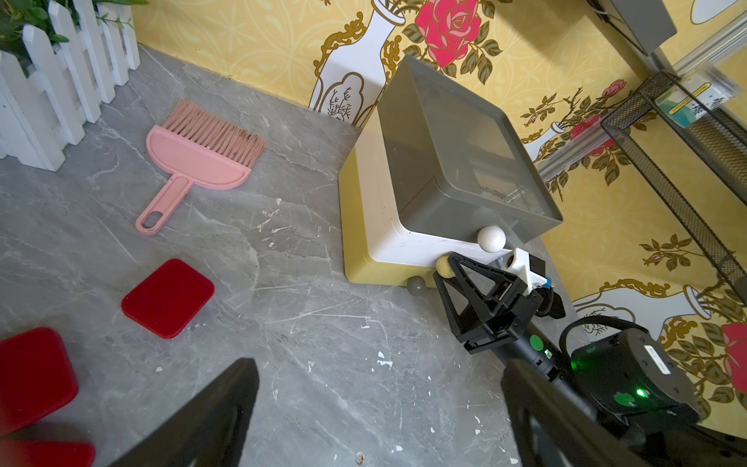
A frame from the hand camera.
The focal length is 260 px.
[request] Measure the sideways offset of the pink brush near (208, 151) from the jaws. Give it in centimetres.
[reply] 22.9 left
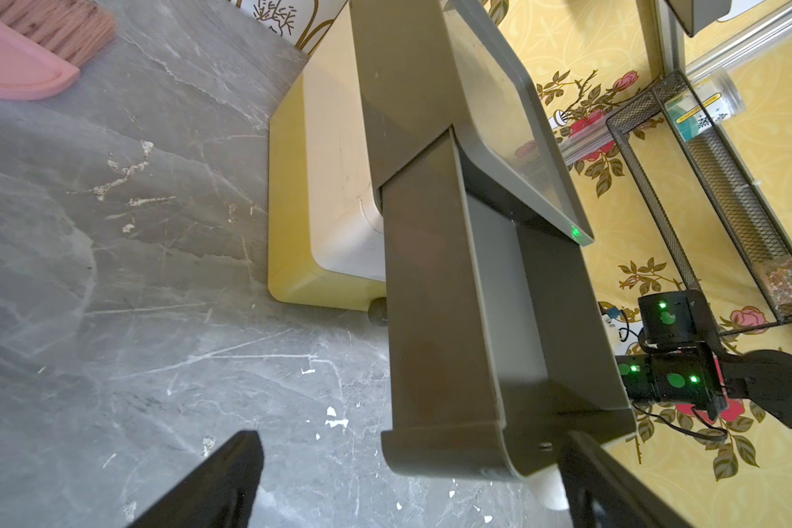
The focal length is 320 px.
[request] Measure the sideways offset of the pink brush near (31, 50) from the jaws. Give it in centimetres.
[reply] 24.7 left
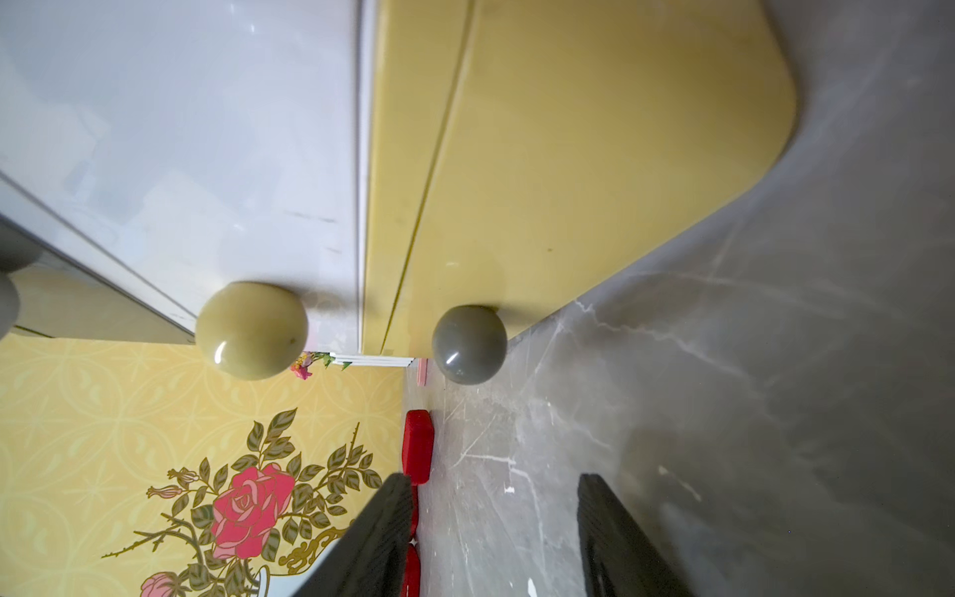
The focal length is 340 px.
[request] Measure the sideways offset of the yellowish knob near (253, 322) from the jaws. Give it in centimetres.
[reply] 6.6 left
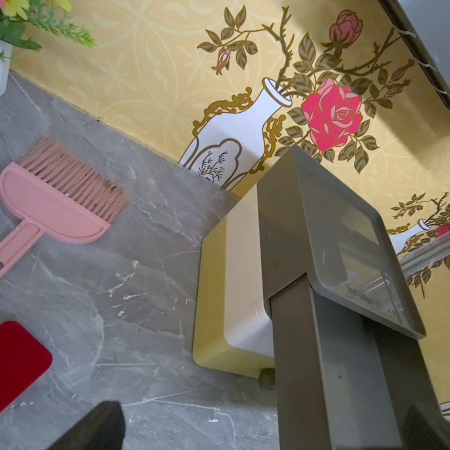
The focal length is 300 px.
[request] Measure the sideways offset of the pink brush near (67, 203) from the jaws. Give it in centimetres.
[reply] 23.7 left
